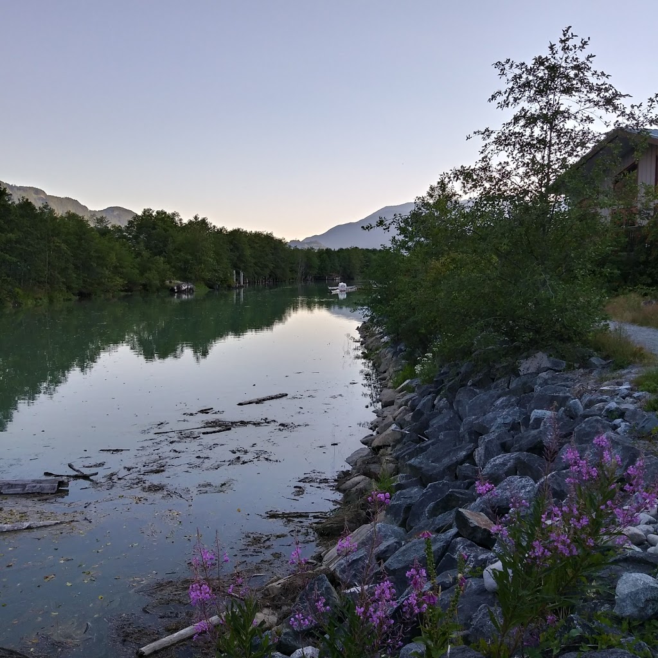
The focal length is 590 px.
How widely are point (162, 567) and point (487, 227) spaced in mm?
7177

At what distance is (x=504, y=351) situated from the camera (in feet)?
32.8

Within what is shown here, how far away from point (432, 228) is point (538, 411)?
5996 mm

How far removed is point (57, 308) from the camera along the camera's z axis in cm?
4978

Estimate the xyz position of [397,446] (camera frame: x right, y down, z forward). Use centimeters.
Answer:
(117, 201, 1015)

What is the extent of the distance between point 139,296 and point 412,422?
2589 inches

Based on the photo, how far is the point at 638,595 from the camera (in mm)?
3078

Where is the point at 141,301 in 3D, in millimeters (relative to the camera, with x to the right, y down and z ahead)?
(-19405, -2829, 61531)

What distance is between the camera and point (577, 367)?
8883 mm

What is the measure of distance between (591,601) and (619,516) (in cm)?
70

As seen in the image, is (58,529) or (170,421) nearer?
(58,529)

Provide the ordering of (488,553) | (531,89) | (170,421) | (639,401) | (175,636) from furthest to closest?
1. (170,421)
2. (531,89)
3. (639,401)
4. (175,636)
5. (488,553)

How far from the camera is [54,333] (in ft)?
104

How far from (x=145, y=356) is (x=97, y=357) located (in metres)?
1.82

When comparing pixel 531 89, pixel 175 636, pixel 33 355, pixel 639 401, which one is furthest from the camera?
pixel 33 355

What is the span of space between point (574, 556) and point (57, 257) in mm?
63552

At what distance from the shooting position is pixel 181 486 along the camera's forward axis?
9664 millimetres

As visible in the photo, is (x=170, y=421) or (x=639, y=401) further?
(x=170, y=421)

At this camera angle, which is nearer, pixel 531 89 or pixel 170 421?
pixel 531 89

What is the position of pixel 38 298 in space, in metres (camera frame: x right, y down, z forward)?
(-26.86, -2.82, 54.88)

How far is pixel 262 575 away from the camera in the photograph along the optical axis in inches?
267

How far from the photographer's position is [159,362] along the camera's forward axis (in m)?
22.5

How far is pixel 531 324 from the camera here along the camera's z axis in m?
9.71
